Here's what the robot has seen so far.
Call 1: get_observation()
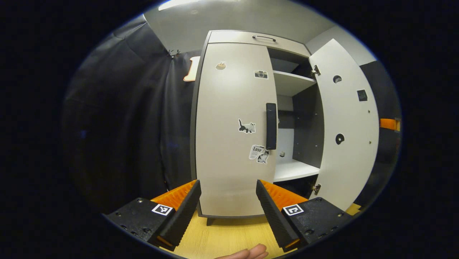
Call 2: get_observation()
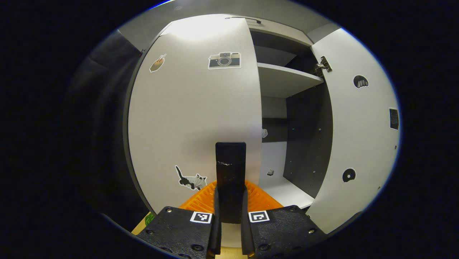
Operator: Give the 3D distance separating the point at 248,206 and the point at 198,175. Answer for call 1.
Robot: approximately 9.1 inches
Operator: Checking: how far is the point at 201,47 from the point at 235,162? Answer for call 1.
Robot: approximately 44.5 inches
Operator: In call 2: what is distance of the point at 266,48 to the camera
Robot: approximately 11.8 inches
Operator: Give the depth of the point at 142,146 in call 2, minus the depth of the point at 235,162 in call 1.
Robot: -6.5 inches
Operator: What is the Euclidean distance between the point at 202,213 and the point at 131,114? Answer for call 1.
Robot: approximately 25.6 inches
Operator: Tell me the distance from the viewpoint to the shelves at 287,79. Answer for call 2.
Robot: approximately 10.7 inches
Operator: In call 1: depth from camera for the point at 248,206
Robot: approximately 13.2 inches
